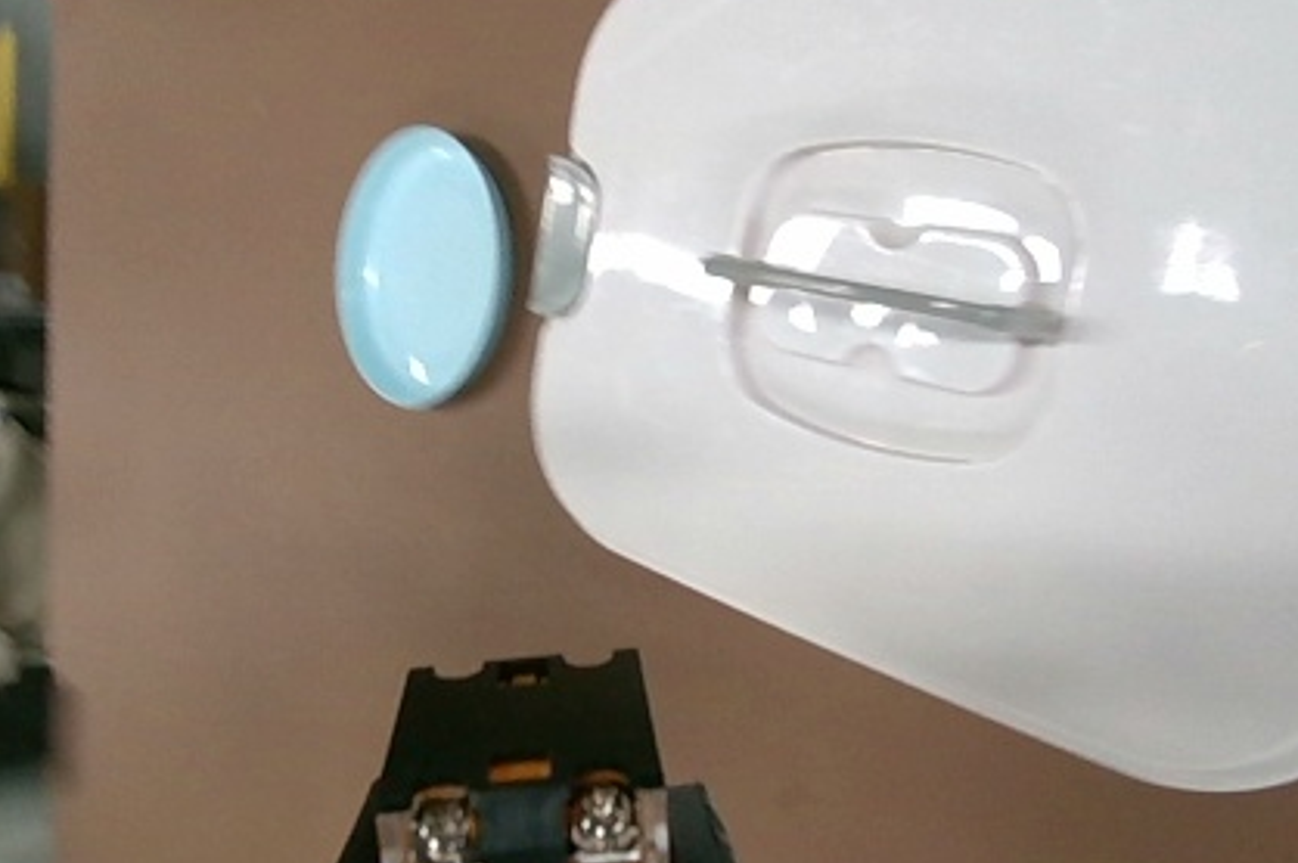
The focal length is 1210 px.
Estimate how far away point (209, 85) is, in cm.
103.3
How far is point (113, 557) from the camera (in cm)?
117.5
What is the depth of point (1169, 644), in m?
0.320
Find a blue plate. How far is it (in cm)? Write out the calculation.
Pixel: (420, 246)
Edges: (423, 128), (423, 408)
Apparent span = 408 − 128 = 280 px
True span ≈ 18.1 cm
Distance = focal length × true span ÷ apparent span = 1210 × 18.1 ÷ 280 = 78.2 cm
